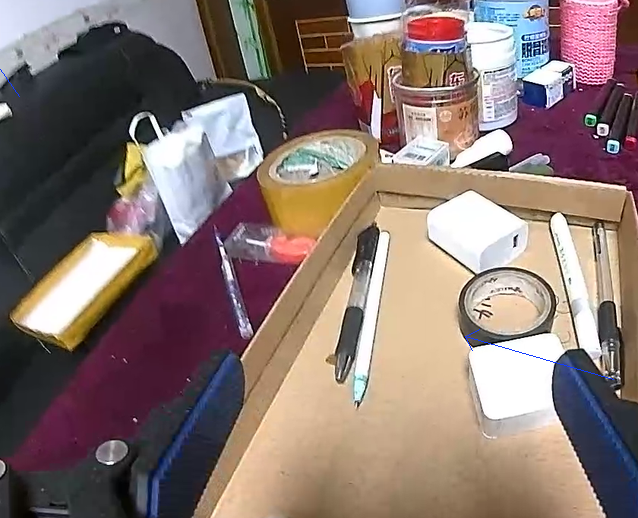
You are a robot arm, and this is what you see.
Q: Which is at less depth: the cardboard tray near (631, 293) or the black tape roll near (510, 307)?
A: Closer: the cardboard tray
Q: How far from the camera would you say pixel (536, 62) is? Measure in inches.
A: It's 19.7 in away.
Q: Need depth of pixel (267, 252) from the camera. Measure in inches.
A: Close to 14.9 in.
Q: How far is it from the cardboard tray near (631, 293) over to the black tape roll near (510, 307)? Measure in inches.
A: Roughly 3.0 in in a straight line.
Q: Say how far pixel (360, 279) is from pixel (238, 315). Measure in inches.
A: Just about 3.6 in.
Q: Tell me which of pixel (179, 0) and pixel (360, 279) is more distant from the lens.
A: Pixel (179, 0) is the more distant one.
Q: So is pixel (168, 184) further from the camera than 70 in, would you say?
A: no
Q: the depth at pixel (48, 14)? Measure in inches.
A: It's 45.4 in away.
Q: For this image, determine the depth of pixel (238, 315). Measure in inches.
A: The depth is 13.0 in.
